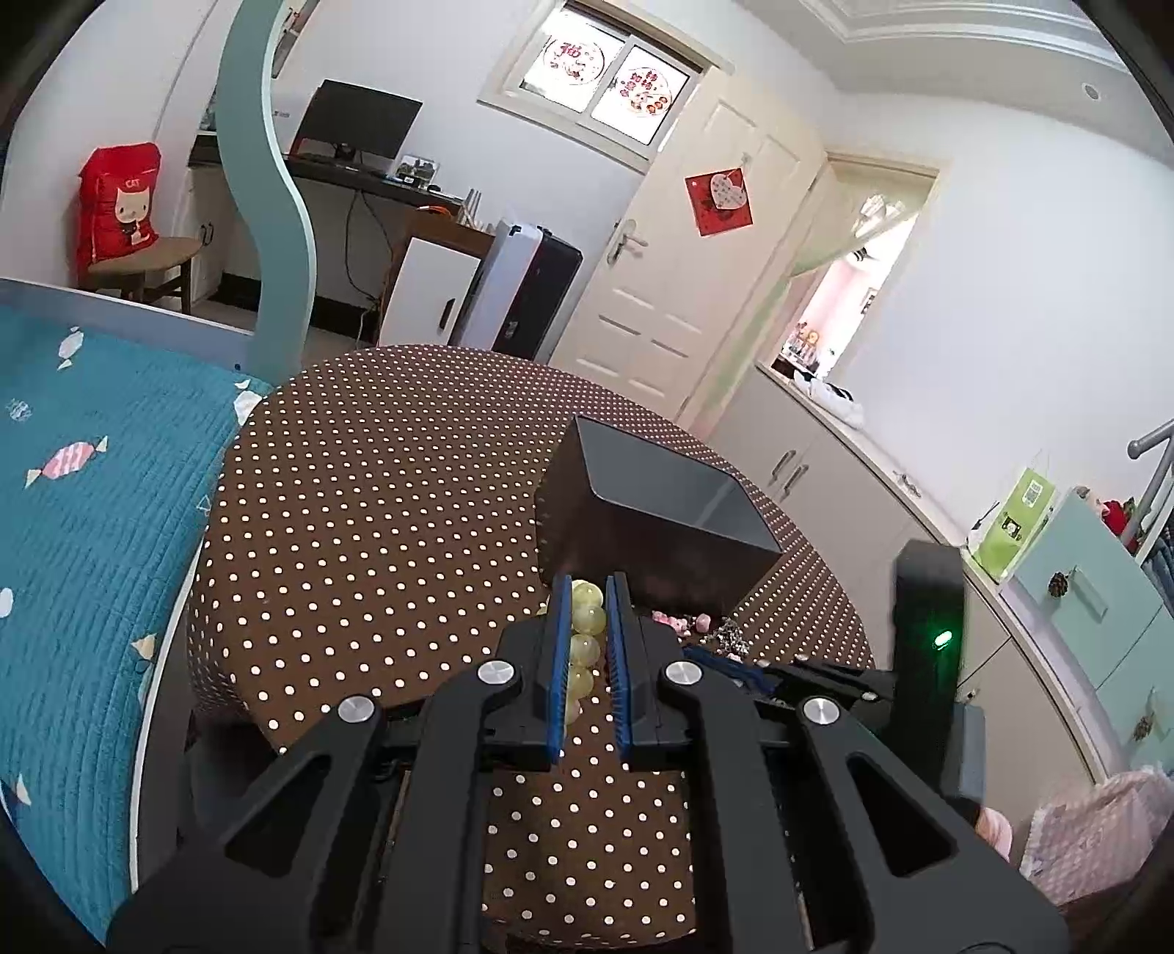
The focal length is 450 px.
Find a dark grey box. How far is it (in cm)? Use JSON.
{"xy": [617, 501], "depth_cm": 22.7}
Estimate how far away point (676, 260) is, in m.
2.057
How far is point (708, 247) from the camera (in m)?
2.038
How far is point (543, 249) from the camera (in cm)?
156.7
